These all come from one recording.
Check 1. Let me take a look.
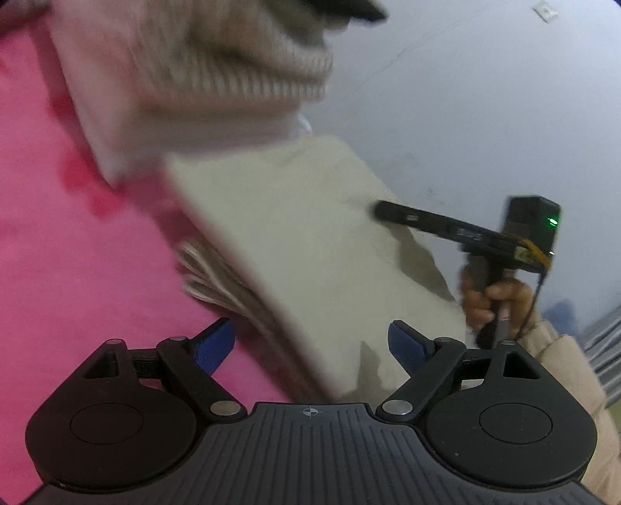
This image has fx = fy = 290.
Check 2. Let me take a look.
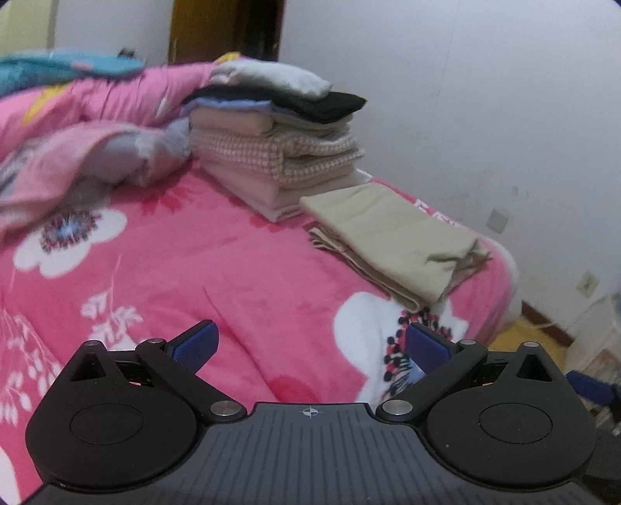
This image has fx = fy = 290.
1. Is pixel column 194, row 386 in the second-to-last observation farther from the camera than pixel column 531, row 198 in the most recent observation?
no
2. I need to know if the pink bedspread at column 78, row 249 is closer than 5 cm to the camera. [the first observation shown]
no
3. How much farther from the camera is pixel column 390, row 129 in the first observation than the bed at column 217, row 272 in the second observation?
72.4 cm
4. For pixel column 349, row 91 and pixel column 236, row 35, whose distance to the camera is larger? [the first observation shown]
pixel column 349, row 91
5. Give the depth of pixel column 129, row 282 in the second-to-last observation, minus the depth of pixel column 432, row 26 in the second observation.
-81.5 cm
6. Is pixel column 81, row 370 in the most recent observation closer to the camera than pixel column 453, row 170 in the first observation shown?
yes
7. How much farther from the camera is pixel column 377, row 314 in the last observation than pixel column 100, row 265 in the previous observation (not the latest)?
22.7 cm
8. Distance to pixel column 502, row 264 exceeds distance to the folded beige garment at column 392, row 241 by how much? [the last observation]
7.6 cm
